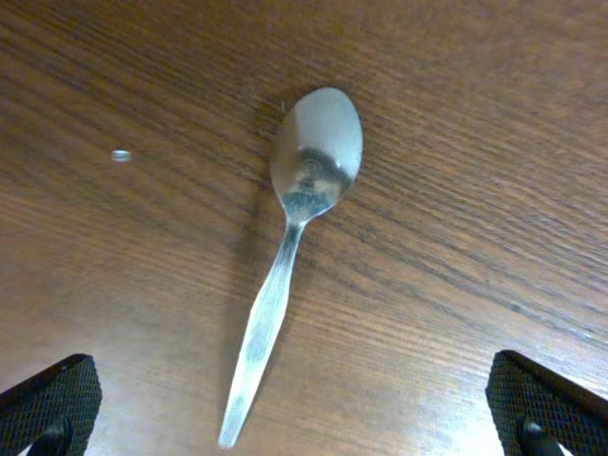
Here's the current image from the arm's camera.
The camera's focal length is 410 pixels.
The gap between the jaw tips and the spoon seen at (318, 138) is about seven centimetres.
